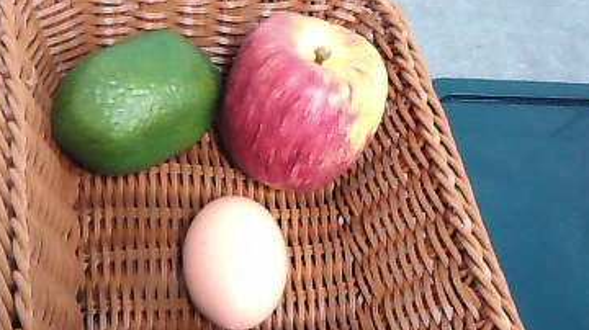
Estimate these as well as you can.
distance from the red apple near (306, 90) to the basket near (98, 329) (millimetres) = 130
the red apple near (306, 90) width (millimetres) = 66
sensor-to-red apple near (306, 90) distance (millimetres) = 304
